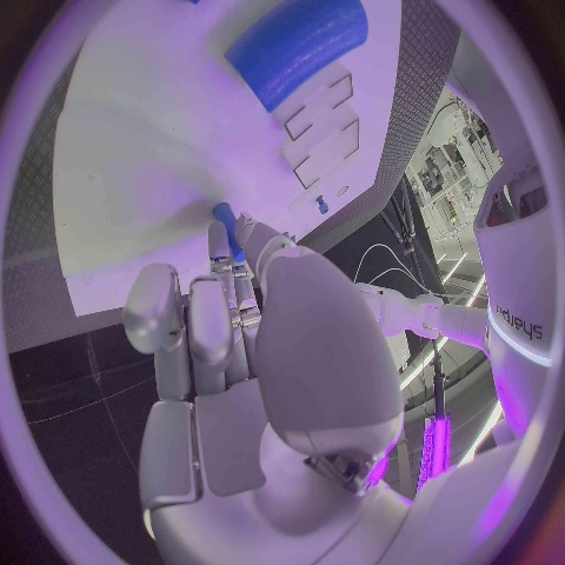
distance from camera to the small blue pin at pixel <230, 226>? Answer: 12.7 centimetres
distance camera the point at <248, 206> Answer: 16.3 centimetres
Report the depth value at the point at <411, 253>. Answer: 57.4 centimetres
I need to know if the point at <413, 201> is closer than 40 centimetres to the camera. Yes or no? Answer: no
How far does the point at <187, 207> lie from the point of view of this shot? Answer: 11.7 centimetres
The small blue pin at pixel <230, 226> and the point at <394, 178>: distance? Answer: 41.2 centimetres
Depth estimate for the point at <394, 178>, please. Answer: 29.9 centimetres
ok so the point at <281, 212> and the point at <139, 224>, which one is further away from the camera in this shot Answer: the point at <281, 212>
